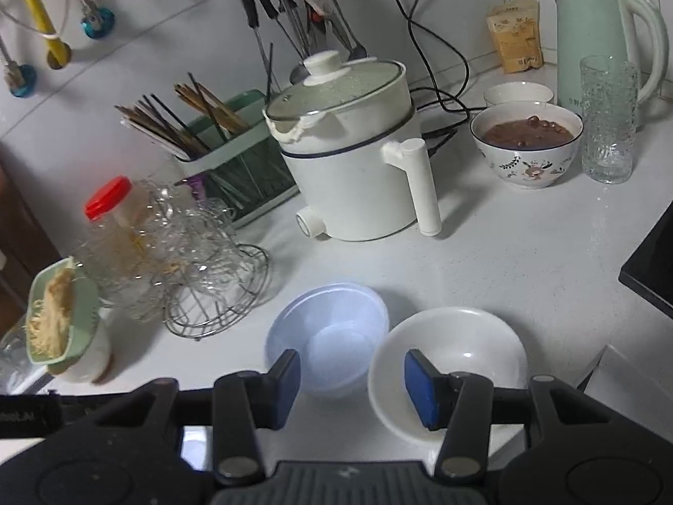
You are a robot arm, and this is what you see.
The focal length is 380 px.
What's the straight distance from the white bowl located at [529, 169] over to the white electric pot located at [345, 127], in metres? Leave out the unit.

0.221

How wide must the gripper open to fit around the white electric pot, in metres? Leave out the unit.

0.158

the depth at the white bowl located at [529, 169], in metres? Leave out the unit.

0.399

